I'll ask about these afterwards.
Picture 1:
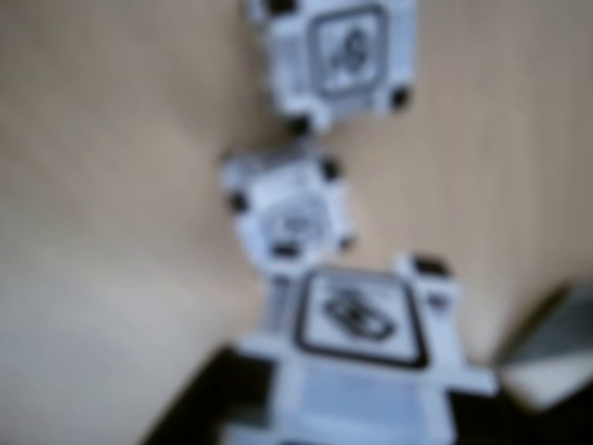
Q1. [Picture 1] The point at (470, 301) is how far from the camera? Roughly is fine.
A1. I'd estimate 17 centimetres.

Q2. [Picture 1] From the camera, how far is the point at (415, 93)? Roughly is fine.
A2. 13 centimetres or so.

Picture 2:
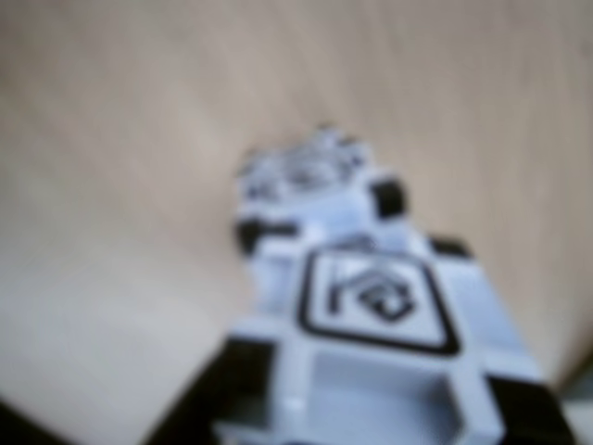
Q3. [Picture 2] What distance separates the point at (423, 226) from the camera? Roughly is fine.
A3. Around 17 centimetres.

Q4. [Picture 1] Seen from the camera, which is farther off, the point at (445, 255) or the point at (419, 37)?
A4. It would be the point at (445, 255).

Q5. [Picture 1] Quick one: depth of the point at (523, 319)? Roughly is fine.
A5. The camera is 17 centimetres from the point at (523, 319).

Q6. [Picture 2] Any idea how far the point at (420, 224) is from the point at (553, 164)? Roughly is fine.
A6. Around 9 centimetres.

